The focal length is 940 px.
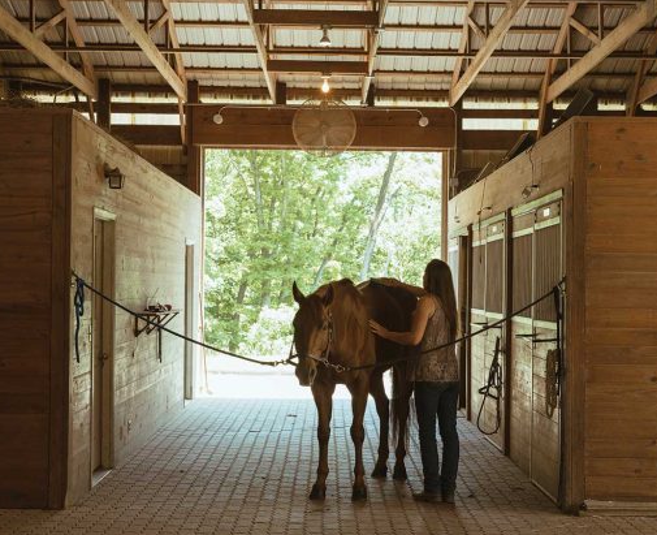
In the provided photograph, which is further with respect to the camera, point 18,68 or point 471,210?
point 18,68

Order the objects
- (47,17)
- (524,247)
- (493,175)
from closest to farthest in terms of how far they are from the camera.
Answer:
(524,247) → (493,175) → (47,17)

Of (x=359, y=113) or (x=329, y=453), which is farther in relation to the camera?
(x=359, y=113)

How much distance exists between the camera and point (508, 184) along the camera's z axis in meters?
7.91

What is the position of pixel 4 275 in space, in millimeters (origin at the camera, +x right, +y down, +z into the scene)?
(-1986, 48, 5794)

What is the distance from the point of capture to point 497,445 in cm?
817

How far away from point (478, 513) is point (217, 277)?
15002 mm

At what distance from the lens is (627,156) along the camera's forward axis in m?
5.75

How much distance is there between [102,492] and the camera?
20.7 feet

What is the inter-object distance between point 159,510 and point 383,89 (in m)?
9.11

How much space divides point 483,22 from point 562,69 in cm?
159

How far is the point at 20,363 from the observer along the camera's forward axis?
5786 mm

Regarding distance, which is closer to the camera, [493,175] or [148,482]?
[148,482]

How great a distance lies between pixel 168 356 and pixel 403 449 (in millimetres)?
3775

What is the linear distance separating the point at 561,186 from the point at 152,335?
444 centimetres

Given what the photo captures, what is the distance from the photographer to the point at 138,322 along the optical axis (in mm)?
8158

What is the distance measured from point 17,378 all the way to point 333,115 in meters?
4.63

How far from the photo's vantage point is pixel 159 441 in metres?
8.48

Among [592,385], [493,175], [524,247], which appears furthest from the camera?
[493,175]

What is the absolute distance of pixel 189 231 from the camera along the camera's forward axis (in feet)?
38.1

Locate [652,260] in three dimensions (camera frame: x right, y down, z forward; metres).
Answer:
(2.00, -0.04, 5.76)

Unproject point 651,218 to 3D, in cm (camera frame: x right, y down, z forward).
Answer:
(199, -30, 576)

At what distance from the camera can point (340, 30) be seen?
509 inches
